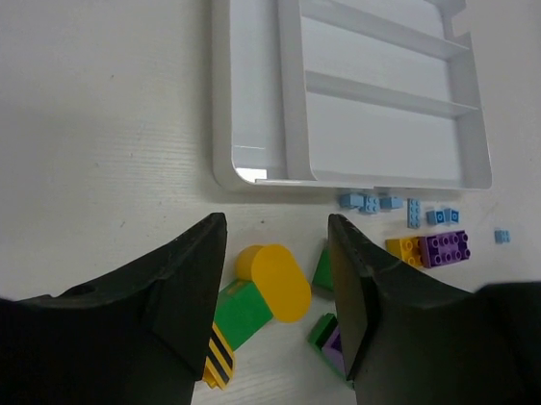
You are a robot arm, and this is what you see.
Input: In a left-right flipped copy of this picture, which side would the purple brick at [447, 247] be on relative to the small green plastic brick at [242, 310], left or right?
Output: left
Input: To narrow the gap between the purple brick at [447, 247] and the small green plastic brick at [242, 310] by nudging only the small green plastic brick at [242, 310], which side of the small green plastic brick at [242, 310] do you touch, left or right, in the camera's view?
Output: left
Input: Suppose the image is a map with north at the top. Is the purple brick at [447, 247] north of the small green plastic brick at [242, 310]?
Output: yes
